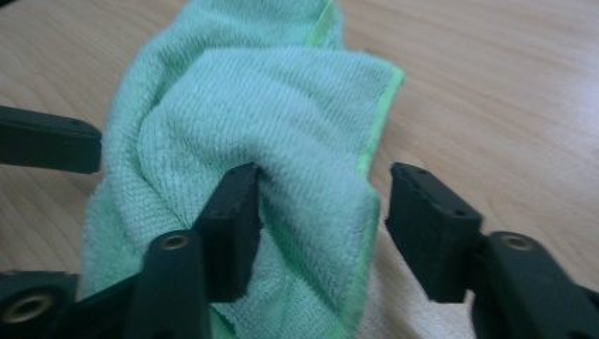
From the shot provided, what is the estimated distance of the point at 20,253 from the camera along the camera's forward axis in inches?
5.46

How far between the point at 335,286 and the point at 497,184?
9.3 centimetres

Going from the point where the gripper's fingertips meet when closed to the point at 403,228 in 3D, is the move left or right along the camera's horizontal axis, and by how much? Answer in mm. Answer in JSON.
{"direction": "right", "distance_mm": 21}

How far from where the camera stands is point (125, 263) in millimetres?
92

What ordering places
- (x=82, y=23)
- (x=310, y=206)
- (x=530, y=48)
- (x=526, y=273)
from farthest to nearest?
1. (x=82, y=23)
2. (x=530, y=48)
3. (x=310, y=206)
4. (x=526, y=273)

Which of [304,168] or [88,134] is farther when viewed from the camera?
[88,134]

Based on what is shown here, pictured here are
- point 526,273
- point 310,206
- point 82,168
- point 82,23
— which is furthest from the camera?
point 82,23

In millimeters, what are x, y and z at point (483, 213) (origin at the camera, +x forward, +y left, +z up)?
(125, -76, -18)

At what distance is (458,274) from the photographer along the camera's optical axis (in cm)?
7.2

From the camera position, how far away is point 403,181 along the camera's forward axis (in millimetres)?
88

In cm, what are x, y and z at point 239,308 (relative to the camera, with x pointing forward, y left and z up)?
(8.3, 1.6, -3.7)

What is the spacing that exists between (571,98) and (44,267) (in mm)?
260

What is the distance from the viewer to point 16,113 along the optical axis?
0.12m

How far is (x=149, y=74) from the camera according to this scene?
106mm

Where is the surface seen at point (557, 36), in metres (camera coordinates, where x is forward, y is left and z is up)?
(0.176, -0.150, 0.078)

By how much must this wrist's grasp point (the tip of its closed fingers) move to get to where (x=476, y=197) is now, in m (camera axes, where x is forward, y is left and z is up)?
(0.016, -0.066, -0.003)

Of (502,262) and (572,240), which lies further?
(572,240)

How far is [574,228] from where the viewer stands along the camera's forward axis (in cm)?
11.7

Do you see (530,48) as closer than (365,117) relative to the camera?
No

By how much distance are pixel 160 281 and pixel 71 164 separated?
4.27 inches

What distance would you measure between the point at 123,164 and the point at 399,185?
8.6 centimetres

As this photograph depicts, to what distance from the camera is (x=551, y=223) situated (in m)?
0.12

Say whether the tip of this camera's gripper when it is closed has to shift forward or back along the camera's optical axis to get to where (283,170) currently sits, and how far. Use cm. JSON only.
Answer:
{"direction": "back", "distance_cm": 2.2}

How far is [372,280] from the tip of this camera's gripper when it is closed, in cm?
3.9

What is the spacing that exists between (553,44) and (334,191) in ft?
0.57

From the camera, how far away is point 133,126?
0.10 metres

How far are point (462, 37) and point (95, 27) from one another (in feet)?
0.88
